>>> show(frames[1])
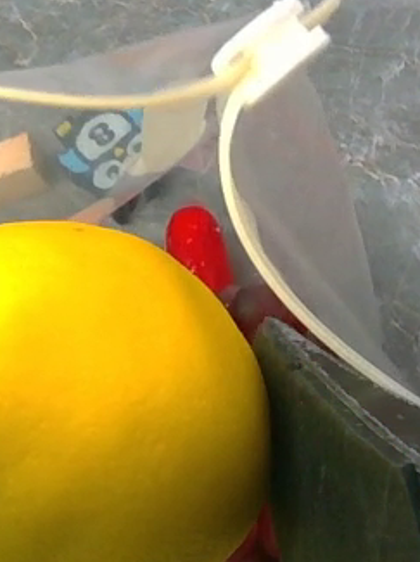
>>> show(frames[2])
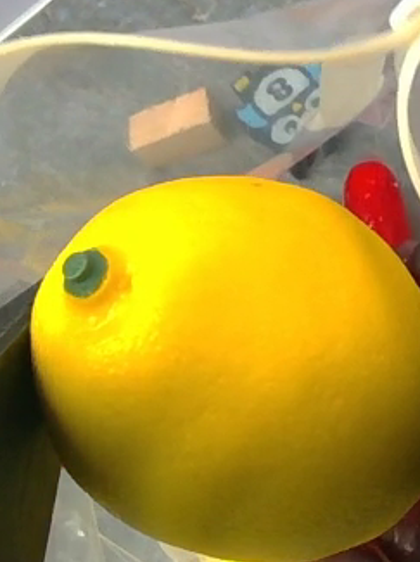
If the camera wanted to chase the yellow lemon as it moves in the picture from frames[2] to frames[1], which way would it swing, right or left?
left
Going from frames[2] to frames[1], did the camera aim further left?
no
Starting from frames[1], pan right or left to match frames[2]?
left
